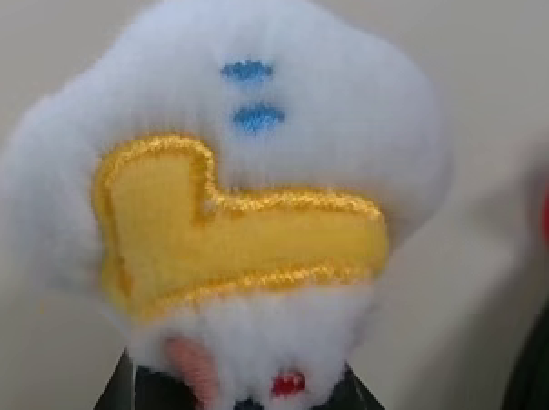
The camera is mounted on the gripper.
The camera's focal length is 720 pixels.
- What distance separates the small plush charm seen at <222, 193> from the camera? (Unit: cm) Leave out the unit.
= 7.5
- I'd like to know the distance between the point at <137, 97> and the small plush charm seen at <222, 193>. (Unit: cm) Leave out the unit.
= 1.3
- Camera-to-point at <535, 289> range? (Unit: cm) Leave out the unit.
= 14.9
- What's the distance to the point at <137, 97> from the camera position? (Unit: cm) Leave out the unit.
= 7.5
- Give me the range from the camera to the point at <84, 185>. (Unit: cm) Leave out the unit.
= 7.4
